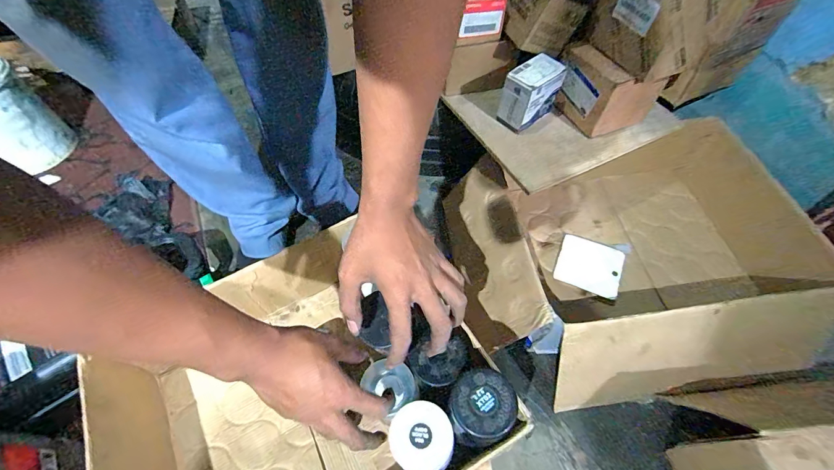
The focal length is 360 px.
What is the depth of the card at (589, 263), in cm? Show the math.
Endpoints: (557, 256), (621, 276)
Actual span ≈ 11.8 cm
Span in pixels = √((621 − 557)² + (276 − 256)²) = 67 px
Depth = focal length × actual span / span in pixels = 360 × 11.8 / 67 = 63.4 cm
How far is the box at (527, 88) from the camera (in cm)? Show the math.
Endpoints: (547, 54), (512, 130)
Actual span ≈ 12.9 cm
Span in pixels = √((547 − 512)² + (130 − 54)²) = 84 px
Depth = focal length × actual span / span in pixels = 360 × 12.9 / 84 = 55.3 cm
